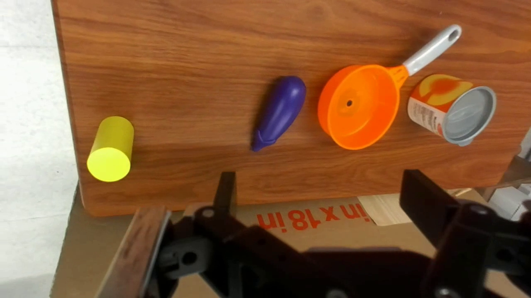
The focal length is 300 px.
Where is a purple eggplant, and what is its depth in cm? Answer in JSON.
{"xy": [282, 110], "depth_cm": 28.1}
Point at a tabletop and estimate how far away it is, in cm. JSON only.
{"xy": [174, 82], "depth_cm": 27.2}
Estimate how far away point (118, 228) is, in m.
0.319
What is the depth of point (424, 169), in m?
0.416
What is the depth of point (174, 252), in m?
0.107
